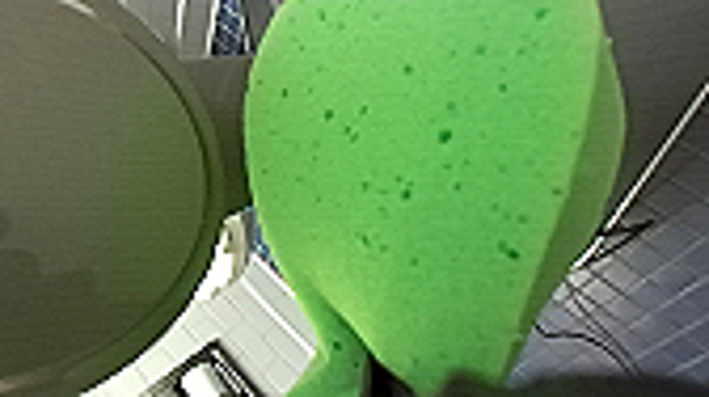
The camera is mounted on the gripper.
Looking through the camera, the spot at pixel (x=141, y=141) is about 11.8 centimeters away.
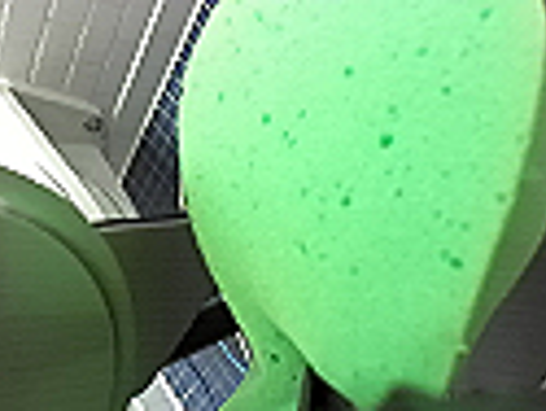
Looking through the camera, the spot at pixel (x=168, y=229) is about 18.4 centimeters away.
